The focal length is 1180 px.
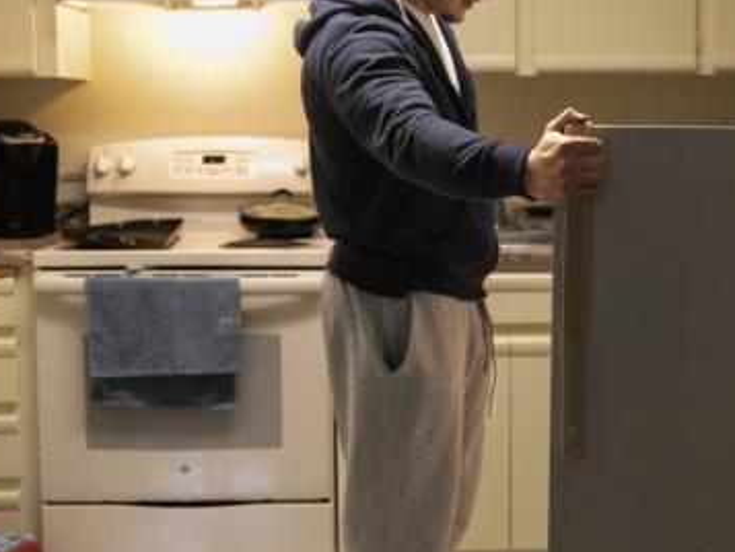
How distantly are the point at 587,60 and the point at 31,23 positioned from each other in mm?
1464

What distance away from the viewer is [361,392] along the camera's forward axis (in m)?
2.02

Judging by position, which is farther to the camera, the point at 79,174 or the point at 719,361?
the point at 79,174

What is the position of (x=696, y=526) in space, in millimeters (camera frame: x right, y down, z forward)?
(432, 327, 1525)

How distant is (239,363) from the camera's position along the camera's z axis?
287cm

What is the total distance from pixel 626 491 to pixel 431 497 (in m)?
0.56

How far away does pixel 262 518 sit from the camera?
115 inches

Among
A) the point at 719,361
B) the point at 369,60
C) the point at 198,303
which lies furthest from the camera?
the point at 198,303

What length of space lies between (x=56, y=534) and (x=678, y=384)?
192 cm

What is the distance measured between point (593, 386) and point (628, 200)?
9.6 inches

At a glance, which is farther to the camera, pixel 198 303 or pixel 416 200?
pixel 198 303

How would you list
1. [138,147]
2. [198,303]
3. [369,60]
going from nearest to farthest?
1. [369,60]
2. [198,303]
3. [138,147]

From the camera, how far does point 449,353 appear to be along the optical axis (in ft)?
6.60

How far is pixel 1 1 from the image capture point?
317 cm

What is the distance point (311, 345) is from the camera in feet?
9.49

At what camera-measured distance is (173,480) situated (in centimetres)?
293

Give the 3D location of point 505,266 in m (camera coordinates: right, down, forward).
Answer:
(0.35, -0.02, 2.96)

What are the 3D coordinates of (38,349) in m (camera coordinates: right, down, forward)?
(-0.79, 0.17, 2.94)

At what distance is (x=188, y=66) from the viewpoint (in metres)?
3.47

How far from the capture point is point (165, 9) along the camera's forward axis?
11.3ft

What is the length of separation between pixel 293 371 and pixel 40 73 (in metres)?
1.06

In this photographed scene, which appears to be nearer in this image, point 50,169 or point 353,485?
point 353,485

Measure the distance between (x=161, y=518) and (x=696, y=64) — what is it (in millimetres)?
1799
